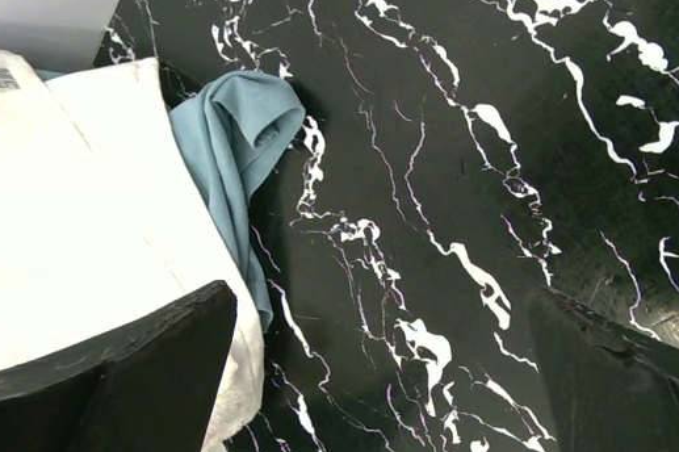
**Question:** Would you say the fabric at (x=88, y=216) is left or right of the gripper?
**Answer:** left

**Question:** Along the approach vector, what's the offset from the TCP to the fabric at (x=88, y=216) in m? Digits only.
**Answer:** 0.162

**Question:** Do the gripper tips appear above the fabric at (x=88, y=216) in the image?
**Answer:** no

